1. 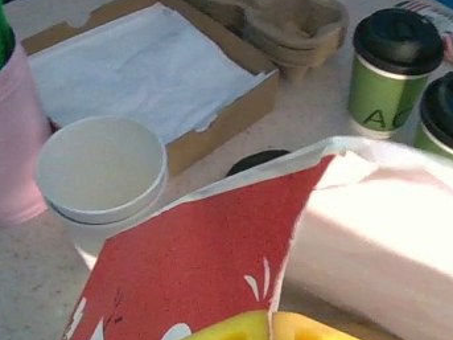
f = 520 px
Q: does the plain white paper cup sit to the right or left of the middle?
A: left
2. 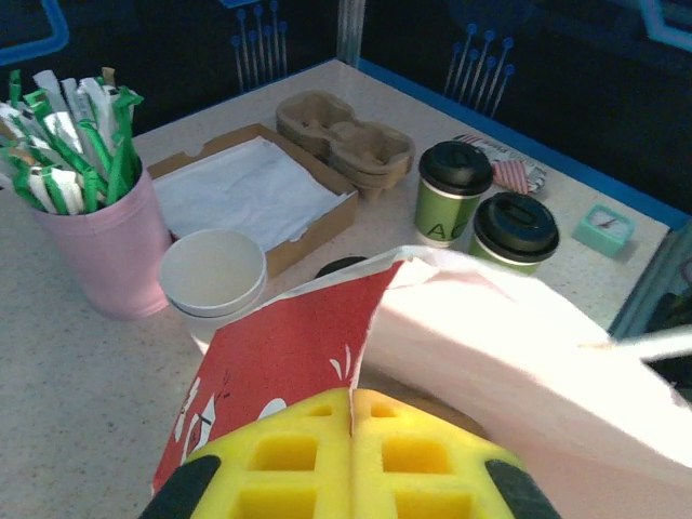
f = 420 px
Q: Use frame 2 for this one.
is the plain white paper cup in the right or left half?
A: left
